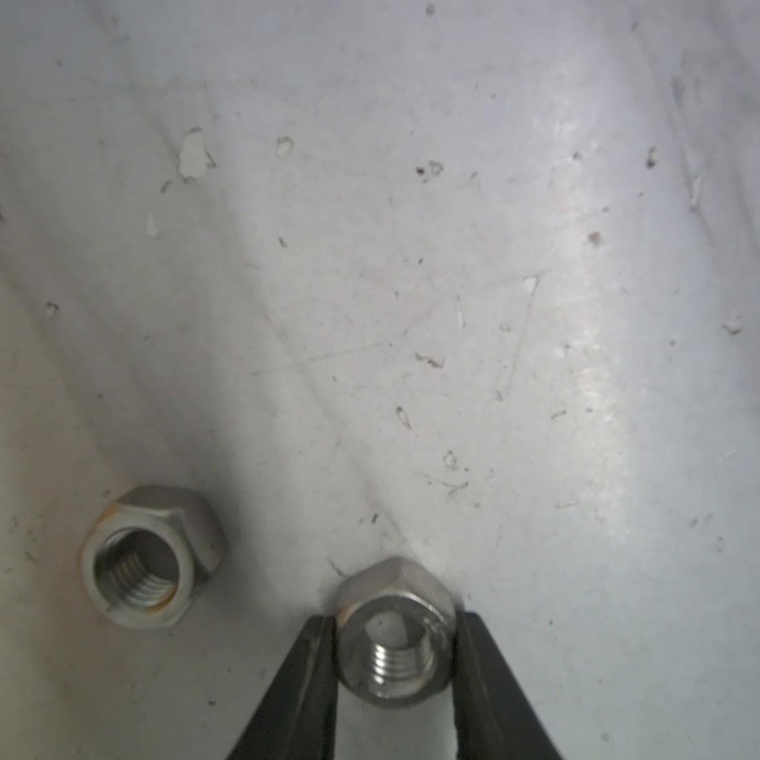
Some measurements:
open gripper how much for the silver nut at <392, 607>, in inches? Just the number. 0.9
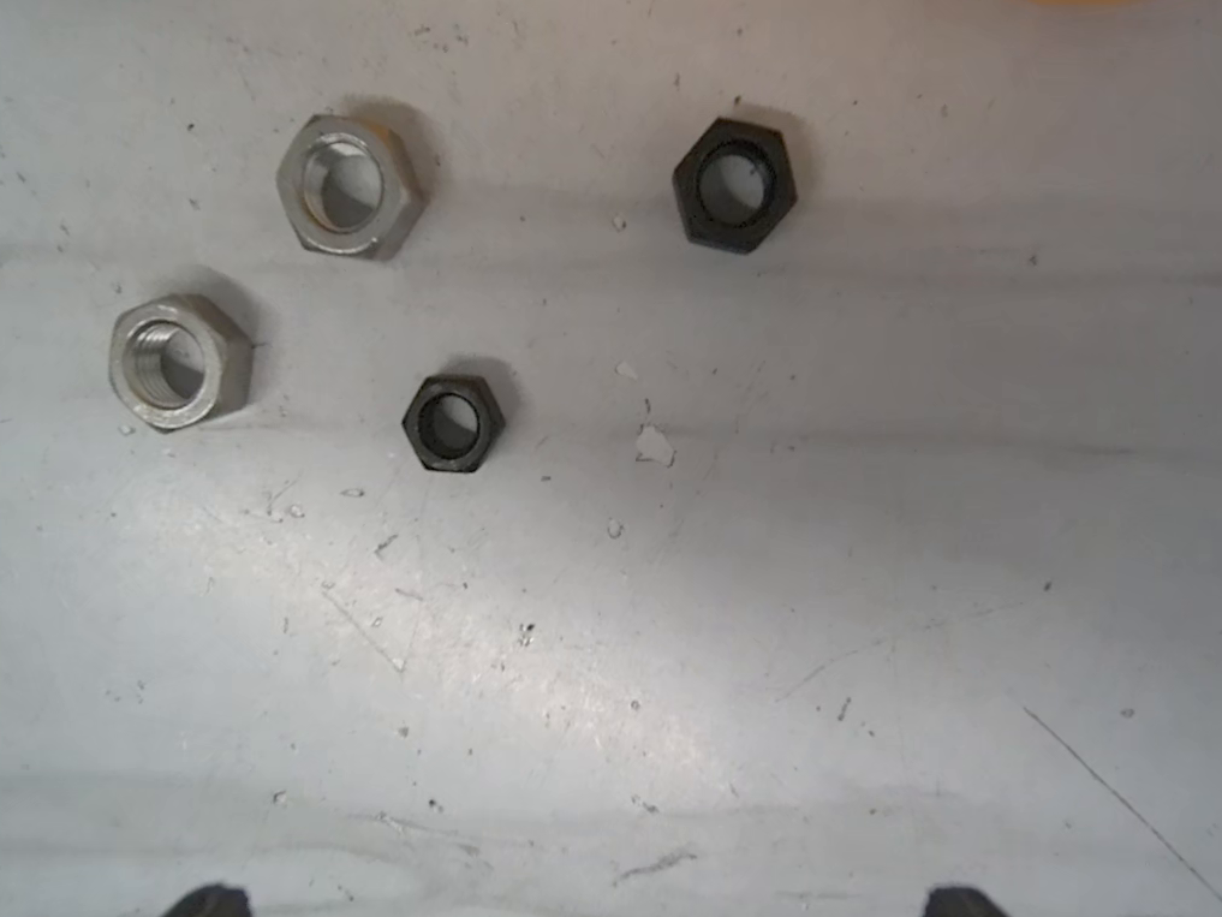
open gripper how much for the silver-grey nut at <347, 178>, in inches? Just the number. 1.1
